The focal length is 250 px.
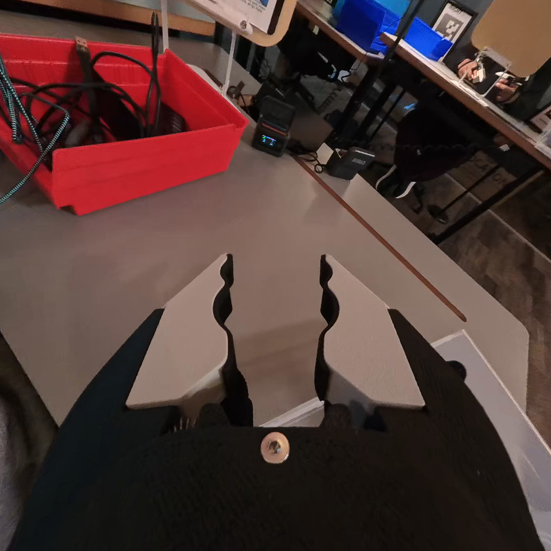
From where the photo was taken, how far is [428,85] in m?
1.375

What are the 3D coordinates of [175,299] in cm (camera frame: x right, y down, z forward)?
(-4.0, 0.9, 9.9)

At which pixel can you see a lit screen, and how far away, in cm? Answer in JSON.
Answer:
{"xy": [269, 141], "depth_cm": 54.9}

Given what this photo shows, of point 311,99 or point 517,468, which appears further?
point 311,99

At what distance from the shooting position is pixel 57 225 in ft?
1.009

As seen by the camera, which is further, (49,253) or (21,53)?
(21,53)

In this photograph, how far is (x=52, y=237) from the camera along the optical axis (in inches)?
11.73

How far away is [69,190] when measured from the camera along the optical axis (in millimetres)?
284

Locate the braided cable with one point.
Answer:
[7,86]

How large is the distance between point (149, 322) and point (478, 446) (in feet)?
0.320

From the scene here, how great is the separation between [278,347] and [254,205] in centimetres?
26.8

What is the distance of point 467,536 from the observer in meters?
0.039

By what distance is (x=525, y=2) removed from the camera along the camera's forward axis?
101.1cm

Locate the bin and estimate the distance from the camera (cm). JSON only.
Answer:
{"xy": [143, 162], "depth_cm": 32.2}

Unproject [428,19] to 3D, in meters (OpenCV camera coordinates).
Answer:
(1.631, -2.716, 2.613)

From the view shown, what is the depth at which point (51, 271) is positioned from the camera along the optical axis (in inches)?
10.95

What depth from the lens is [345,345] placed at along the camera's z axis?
3.05 inches

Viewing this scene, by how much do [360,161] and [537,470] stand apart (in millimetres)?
591

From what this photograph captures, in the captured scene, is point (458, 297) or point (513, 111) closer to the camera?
point (458, 297)

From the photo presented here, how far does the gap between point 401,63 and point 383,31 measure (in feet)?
0.859
